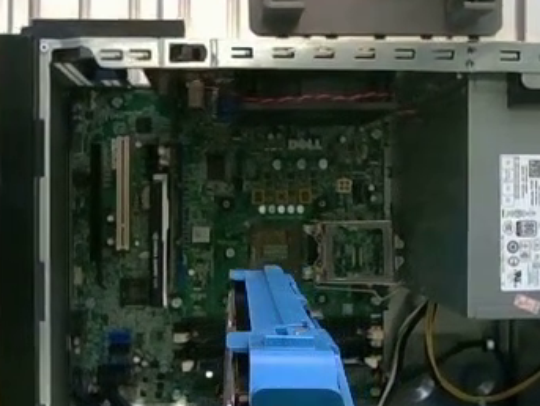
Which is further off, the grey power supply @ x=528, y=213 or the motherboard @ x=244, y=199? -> the motherboard
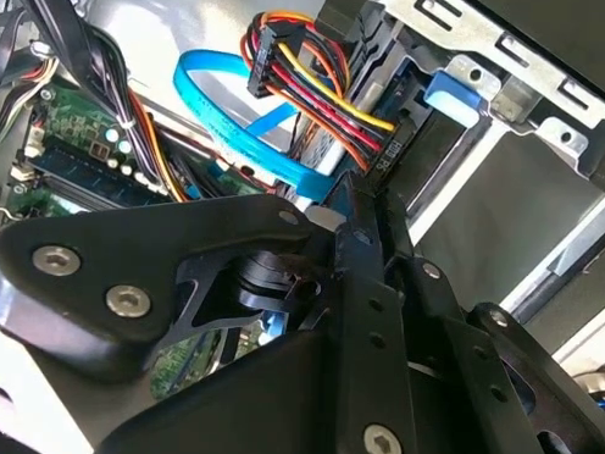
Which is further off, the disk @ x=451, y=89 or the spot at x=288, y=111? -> the spot at x=288, y=111
